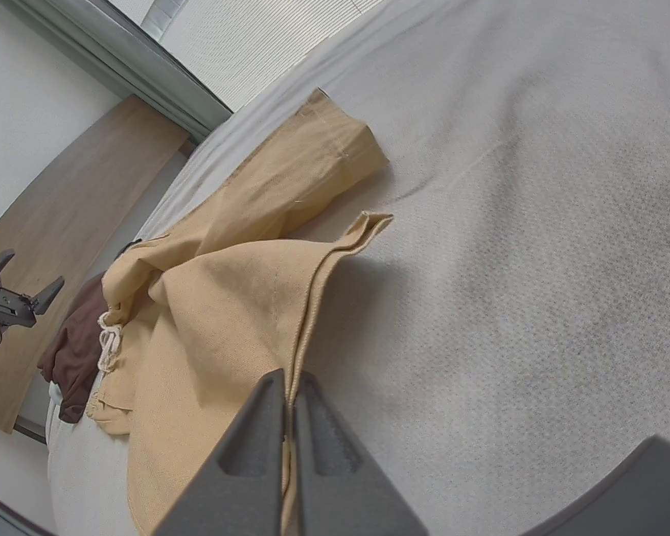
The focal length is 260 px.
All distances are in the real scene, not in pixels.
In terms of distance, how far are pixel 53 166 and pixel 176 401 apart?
1170 millimetres

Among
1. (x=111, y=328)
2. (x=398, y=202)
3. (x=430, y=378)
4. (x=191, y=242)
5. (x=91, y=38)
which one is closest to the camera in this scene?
(x=430, y=378)

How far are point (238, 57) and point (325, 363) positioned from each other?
1.335m

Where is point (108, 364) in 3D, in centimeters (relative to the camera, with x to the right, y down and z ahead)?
(-30.3, 14.6, 27.5)

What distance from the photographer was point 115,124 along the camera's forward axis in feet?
2.737

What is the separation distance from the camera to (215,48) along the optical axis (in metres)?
0.873

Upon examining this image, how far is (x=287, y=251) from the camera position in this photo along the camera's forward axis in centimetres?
10.8

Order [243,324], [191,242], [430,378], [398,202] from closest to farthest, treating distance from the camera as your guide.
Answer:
[430,378], [243,324], [398,202], [191,242]

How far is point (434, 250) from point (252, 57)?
50.74 inches

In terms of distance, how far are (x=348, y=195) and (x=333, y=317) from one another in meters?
0.080

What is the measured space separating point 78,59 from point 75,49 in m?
0.062

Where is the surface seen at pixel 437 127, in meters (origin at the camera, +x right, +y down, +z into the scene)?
(0.065, -0.082, 0.146)

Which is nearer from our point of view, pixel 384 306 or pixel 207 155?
pixel 384 306

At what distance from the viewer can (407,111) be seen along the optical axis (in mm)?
174

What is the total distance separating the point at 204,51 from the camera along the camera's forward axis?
882 millimetres

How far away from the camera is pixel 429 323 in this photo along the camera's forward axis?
0.324ft

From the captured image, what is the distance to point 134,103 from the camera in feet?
3.013

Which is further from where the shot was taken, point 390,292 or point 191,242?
point 191,242

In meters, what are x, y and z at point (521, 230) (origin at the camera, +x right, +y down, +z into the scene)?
(0.071, -0.012, 0.091)

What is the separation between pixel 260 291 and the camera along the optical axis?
111 millimetres

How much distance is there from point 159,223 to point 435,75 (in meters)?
0.706

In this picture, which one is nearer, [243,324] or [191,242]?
[243,324]

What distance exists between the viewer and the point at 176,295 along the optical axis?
0.459 feet
